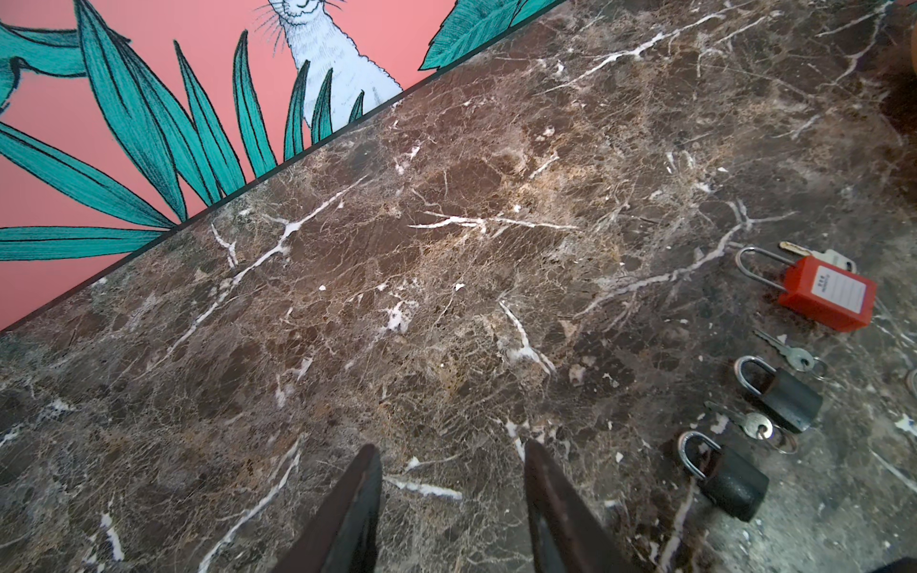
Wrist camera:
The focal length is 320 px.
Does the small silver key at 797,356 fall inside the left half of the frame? no
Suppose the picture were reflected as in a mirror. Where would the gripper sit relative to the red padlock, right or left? right
